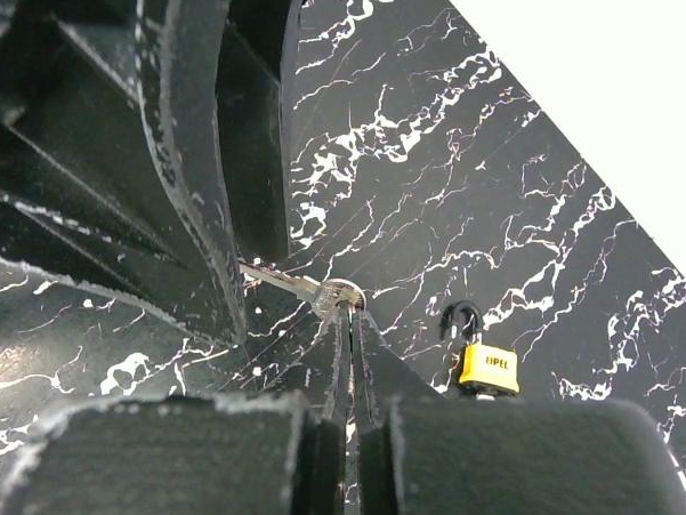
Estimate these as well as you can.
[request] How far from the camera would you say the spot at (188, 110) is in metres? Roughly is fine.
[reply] 0.07
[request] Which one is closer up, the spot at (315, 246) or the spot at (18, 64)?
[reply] spot at (18, 64)
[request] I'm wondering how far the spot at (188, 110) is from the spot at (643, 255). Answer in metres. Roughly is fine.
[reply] 0.59
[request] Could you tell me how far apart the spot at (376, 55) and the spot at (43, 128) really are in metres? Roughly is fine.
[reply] 0.45
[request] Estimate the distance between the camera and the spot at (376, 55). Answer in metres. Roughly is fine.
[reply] 0.48
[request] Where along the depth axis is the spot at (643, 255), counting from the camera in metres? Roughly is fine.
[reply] 0.52
